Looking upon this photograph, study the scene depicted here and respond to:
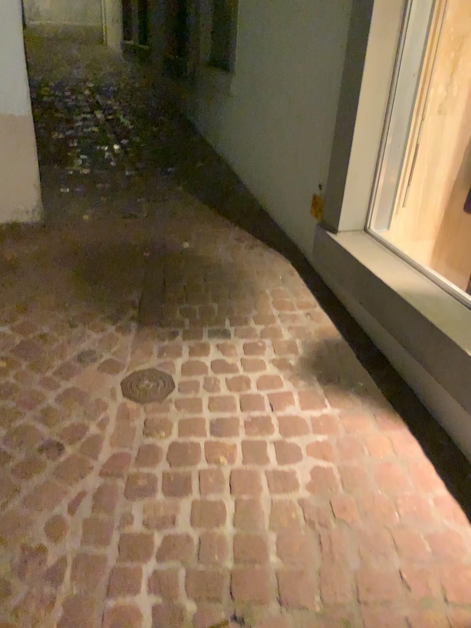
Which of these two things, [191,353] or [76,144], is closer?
[191,353]

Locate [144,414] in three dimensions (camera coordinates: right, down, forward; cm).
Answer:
(-31, 37, 179)

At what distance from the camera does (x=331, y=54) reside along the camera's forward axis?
7.94 ft

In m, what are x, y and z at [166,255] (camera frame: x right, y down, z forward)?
(-0.36, -0.28, 2.81)

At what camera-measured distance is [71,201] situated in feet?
10.8

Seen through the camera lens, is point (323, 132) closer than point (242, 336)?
No

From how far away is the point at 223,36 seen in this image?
13.4 feet

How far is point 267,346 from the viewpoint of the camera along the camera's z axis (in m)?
2.16

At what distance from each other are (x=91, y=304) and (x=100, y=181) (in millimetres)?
1668

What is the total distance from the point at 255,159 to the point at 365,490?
253cm

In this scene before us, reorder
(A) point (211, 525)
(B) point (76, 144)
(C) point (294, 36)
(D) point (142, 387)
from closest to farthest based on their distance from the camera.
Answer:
(A) point (211, 525)
(D) point (142, 387)
(C) point (294, 36)
(B) point (76, 144)

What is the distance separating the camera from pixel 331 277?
257cm

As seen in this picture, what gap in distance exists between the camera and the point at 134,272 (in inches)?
103

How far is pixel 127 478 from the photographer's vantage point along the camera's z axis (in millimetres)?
1558

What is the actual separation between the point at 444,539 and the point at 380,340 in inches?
35.0

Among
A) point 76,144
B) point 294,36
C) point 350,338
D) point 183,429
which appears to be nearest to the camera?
point 183,429

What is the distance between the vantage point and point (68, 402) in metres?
1.79

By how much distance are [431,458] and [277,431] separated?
50 centimetres

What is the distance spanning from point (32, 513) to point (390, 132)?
207 centimetres

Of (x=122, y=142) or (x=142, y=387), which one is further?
(x=122, y=142)

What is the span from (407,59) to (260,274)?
1.16 m

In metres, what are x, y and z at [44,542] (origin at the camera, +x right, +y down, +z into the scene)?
(-0.50, 0.61, 1.36)

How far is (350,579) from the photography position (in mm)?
1328
